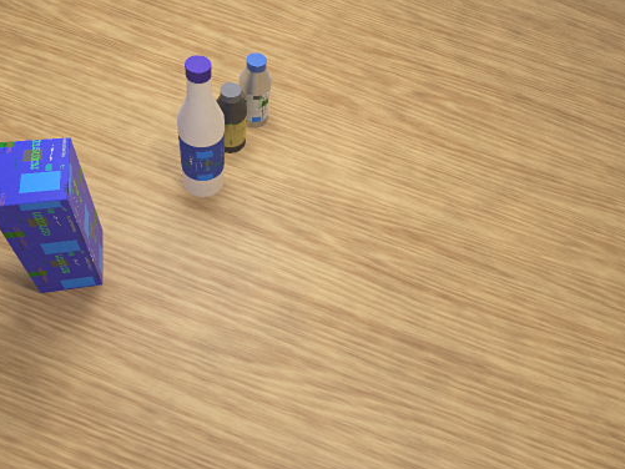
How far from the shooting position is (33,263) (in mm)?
634

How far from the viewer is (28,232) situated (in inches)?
22.83

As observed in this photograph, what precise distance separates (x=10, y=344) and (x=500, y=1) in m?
1.134

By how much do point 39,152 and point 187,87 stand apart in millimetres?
176

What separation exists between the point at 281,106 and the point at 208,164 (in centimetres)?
23.1

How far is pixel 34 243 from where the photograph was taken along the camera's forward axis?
600mm

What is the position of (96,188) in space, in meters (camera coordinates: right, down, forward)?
(-0.308, -0.066, 0.783)

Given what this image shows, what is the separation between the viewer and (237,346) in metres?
0.696

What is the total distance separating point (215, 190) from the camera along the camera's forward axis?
79.7 cm

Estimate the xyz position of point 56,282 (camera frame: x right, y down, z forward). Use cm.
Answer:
(-31.2, 5.7, 68.2)

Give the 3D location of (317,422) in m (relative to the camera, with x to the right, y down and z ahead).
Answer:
(0.006, 0.219, 0.663)

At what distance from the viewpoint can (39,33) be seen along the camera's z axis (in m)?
0.924

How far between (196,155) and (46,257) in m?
0.214

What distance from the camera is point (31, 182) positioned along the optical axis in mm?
549

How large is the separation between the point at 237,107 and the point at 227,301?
27.4 cm

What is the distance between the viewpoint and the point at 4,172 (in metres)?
0.551

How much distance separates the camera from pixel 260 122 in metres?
0.873
